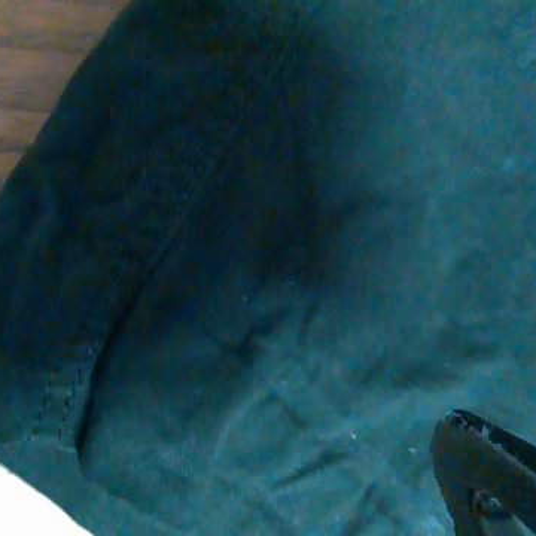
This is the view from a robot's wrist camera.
- To point directly at the dark fabric seen at <326, 238>, which way does the arm need to shift in the wrist camera view, upward or downward? Reply in plain English.
- For the fingers to point right at the dark fabric seen at <326, 238>, the wrist-cam view says move up.
- Check: the dark fabric seen at <326, 238> lies to the left of the end effector? Write 1 for yes and 0 for no.
- 0
- Determine if the end effector, advanced 0.089 m along its pointing direction, would still be short of the dark fabric seen at <326, 238>. Write 1 for yes and 0 for no.
- 0
